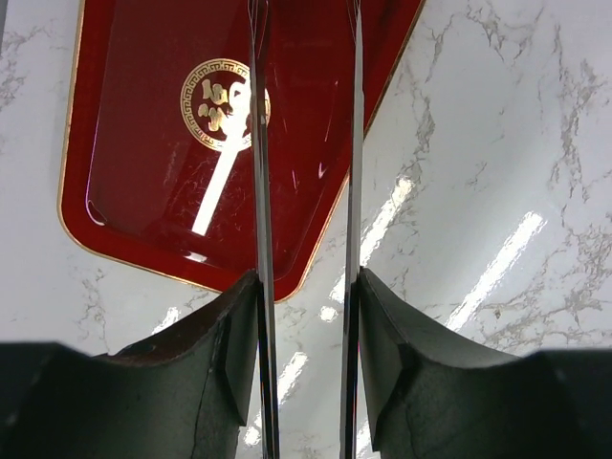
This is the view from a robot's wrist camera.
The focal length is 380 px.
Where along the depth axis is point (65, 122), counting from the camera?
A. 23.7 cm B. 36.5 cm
A. 23.7 cm
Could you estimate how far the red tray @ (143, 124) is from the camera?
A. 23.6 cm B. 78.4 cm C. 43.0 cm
A. 23.6 cm
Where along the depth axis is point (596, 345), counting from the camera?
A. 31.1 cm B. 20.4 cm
A. 31.1 cm
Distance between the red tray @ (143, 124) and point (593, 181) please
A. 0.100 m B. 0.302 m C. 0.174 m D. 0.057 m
B. 0.302 m
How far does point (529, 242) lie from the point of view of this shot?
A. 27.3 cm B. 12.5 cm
A. 27.3 cm
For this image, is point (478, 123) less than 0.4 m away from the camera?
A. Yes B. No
A. Yes
